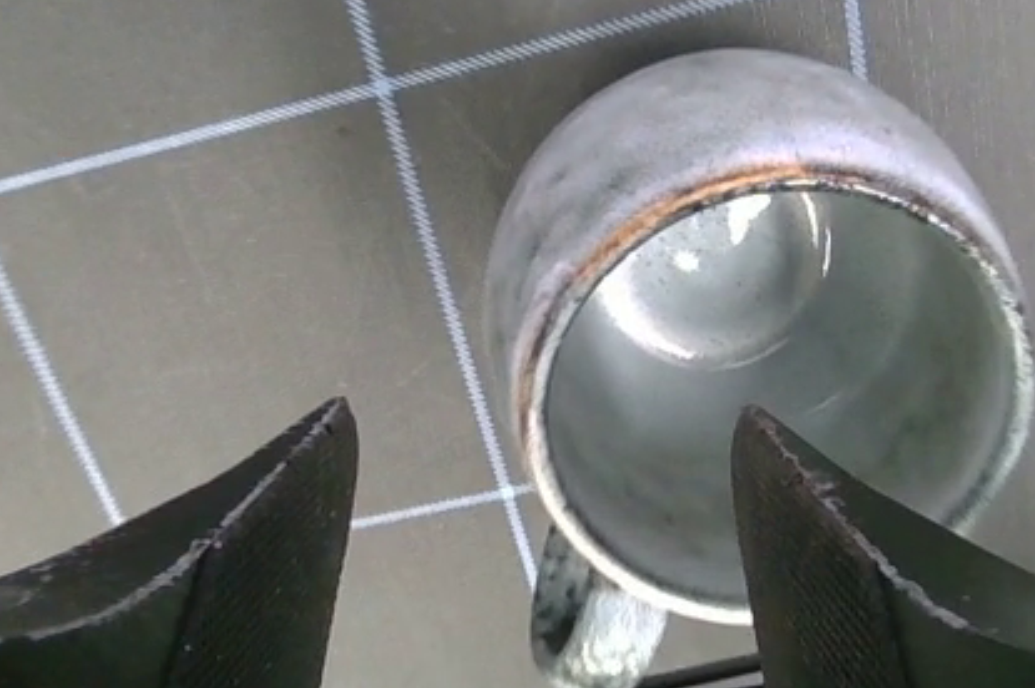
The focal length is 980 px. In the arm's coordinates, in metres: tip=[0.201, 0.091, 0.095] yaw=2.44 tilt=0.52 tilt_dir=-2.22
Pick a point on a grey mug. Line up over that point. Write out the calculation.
Grey mug: pixel (756, 345)
Where the gripper would land: (542, 430)
Gap right in the picture ~ 0.048 m
Gap up in the picture ~ -0.021 m (measured in the arm's xy plane; from this camera angle, the point appears above the landing spot)
Picture right, in the arm's axes = (cos(yaw), sin(yaw)) = (cos(2.44), sin(2.44)) = (-0.764, 0.645)
Picture up, in the arm's axes = (-sin(yaw), cos(yaw)) = (-0.645, -0.764)
Move = gap right * picture right + gap up * picture up = 0.048 * (-0.764, 0.645) + (-0.021) * (-0.645, -0.764) = (-0.023, 0.047) m
Target = tip + move = (0.201, 0.091) + (-0.023, 0.047) = (0.178, 0.138) m
Distance to move = sqrt((-0.023)**2 + 0.047**2) = 0.052 m
Already lined up (within 0.02 m)? 0.052 >= 0.02, so no
